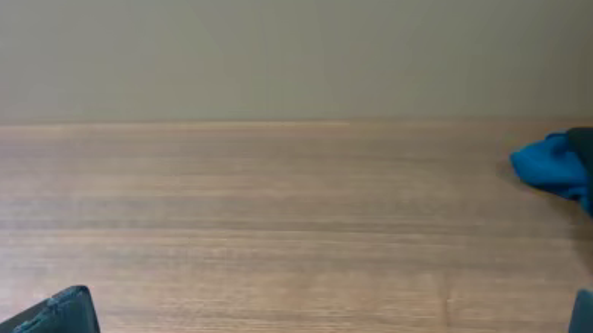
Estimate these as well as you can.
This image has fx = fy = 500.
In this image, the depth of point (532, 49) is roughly 54.9 cm.
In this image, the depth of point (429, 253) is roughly 39.7 cm.
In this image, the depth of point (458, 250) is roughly 39.8 cm.
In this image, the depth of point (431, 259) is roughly 39.0 cm.
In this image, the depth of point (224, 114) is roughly 64.1 cm.
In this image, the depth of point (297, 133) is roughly 60.7 cm.
